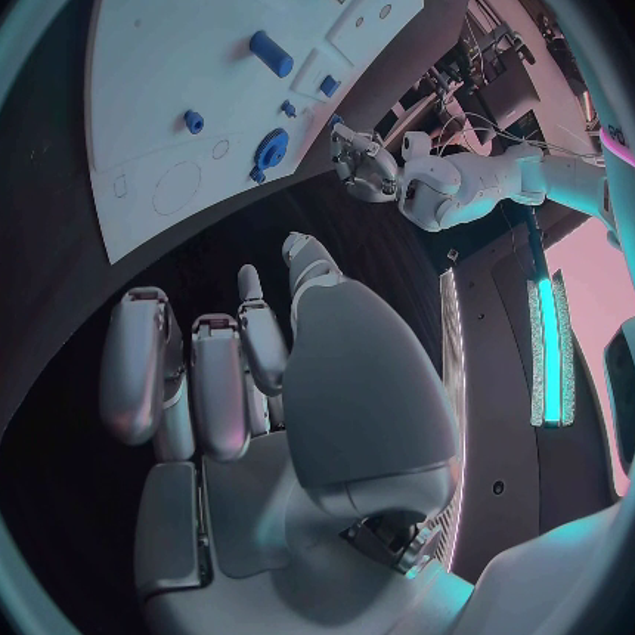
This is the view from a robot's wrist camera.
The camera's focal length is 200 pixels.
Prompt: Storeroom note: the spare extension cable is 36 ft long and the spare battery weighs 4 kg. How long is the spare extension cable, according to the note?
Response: The spare extension cable is 36 ft long.

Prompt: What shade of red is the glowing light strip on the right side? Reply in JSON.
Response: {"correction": "The glowing strip is not red", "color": "cyan"}

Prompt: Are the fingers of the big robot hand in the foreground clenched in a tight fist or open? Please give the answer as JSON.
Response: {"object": "foreground robot hand", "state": "open"}

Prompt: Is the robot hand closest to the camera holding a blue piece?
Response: No, it's empty.

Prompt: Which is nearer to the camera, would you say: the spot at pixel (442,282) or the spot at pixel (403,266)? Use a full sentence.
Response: Of the spot at pixel (442,282) and the spot at pixel (403,266), nearest the camera position is the spot at pixel (403,266).

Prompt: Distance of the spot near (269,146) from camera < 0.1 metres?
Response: No.

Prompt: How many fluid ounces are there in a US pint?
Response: There are 16 US fluid ounces in a US pint.

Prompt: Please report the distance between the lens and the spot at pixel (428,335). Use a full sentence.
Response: The spot at pixel (428,335) lies at roughly 1.75 metres from the camera.

